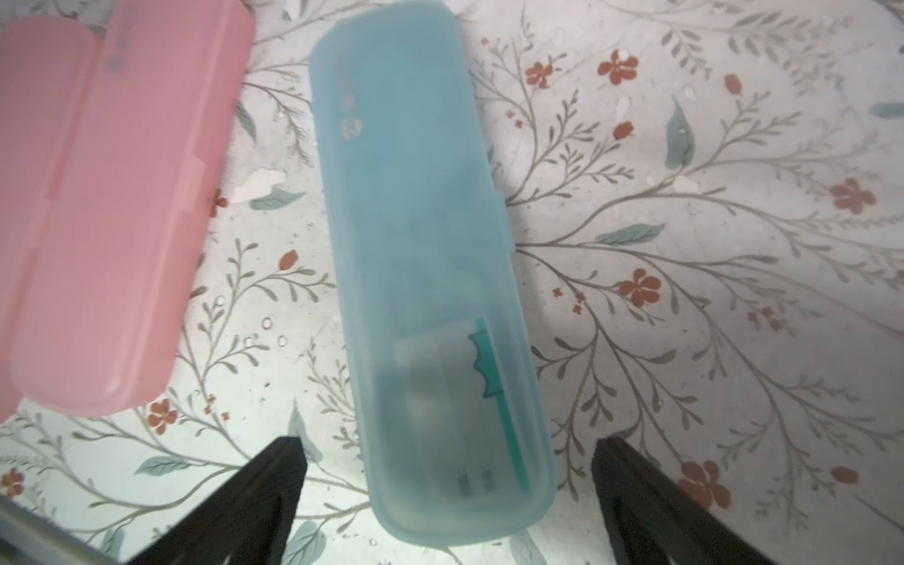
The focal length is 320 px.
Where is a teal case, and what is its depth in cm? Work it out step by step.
Location: (397, 53)
Opposite edges: (339, 291), (511, 258)
Size in pixels = sqrt((511 - 339)**2 + (291 - 258)**2) = 175 px
Physical size ~ 8.5 cm
Distance from the camera = focal length * physical size / size in pixels = 320 * 8.5 / 175 = 15.5 cm
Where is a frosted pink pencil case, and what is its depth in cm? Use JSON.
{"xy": [120, 112], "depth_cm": 17.0}
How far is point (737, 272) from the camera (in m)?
0.133
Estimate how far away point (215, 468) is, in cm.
15.4
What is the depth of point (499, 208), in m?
0.150
